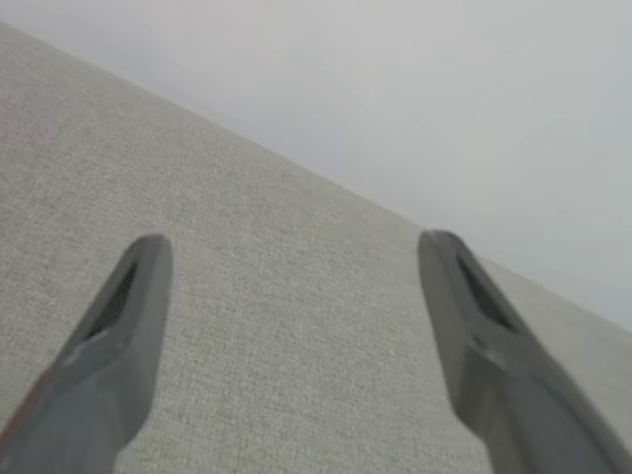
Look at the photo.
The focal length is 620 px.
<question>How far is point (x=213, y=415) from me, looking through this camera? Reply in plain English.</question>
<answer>Close to 256 millimeters.</answer>
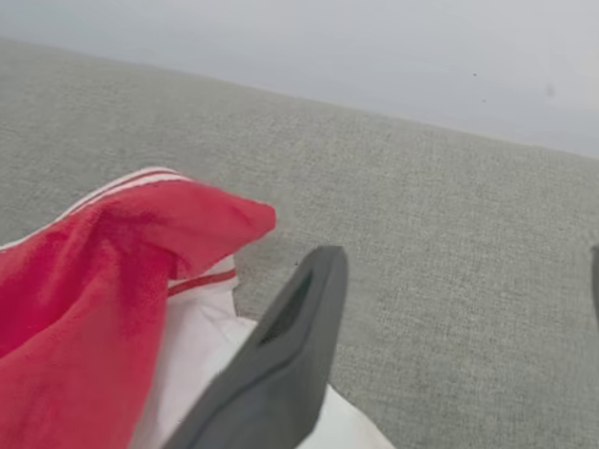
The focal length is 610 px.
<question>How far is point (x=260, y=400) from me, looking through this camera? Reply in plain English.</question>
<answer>Close to 77 millimeters.</answer>
